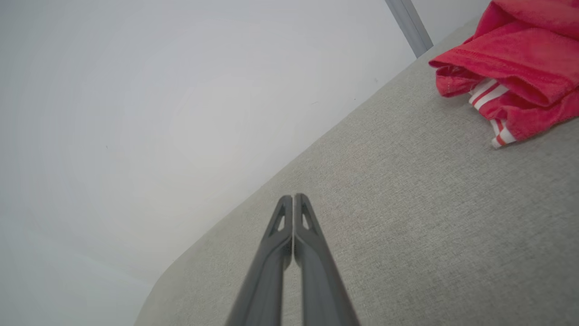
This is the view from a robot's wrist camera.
Prompt: Checking: how far is the point at x=240, y=271 from my camera right now? A rough figure will do.
Response: roughly 32 cm

Prompt: How much is the distance from the point at x=309, y=57 to the point at x=201, y=303? A rough figure will do.
Response: roughly 55 cm

Prompt: Does the camera see the point at x=309, y=57 at a greater distance than the point at x=201, y=303?
Response: yes

Prompt: Say the depth of the point at x=182, y=60. A rough figure will do.
Response: roughly 52 cm

Prompt: how far is it the point at x=505, y=168 to the point at x=353, y=74
A rough figure will do.
Response: roughly 45 cm

Prompt: how about the point at x=353, y=74, is it farther than 20 cm from the camera
Response: yes

Prompt: Taking 100 cm as the threshold, is the point at x=292, y=71 beyond it from the camera?
Response: no

